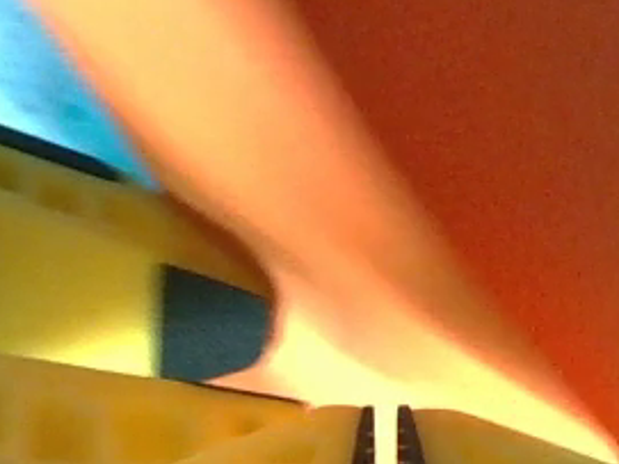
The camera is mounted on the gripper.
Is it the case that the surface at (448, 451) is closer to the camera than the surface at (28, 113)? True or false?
true
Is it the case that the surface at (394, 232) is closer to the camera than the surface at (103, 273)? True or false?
true
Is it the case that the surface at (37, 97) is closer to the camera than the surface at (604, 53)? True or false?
false
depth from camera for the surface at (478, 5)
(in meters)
0.107 meters
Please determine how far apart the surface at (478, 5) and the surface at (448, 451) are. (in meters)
0.055 meters
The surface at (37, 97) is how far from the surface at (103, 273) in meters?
0.056 meters
